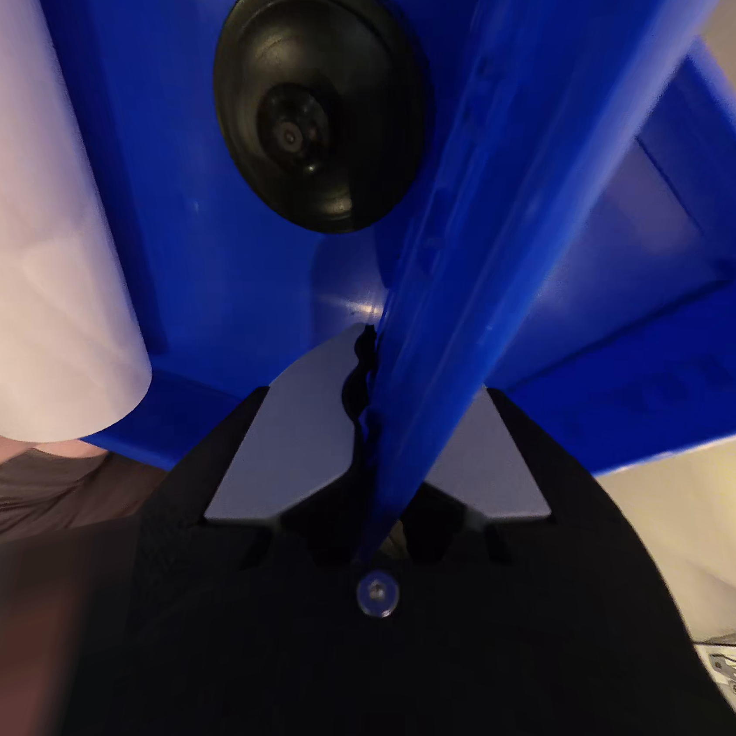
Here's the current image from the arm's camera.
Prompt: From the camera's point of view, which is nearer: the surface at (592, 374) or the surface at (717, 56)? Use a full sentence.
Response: Of the surface at (592, 374) and the surface at (717, 56), the camera is closer to the surface at (717, 56).

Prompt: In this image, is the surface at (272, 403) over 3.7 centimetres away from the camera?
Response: yes

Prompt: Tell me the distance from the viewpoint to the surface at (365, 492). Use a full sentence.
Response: The surface at (365, 492) appears at a camera distance of 8.2 centimetres.

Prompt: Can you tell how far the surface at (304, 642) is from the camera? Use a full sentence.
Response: The camera depth at the surface at (304, 642) is 4.8 centimetres.

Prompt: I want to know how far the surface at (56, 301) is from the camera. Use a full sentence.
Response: In this image, the depth of the surface at (56, 301) is roughly 13.8 centimetres.

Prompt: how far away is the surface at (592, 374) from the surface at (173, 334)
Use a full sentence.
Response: Taking depth into account, the surface at (173, 334) and the surface at (592, 374) are 30.5 centimetres apart.

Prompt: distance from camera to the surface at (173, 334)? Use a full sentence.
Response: The image puts the surface at (173, 334) at a depth of 20.3 centimetres.

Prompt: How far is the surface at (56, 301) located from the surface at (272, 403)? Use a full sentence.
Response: The distance separating the surface at (56, 301) and the surface at (272, 403) is roughly 10.9 centimetres.

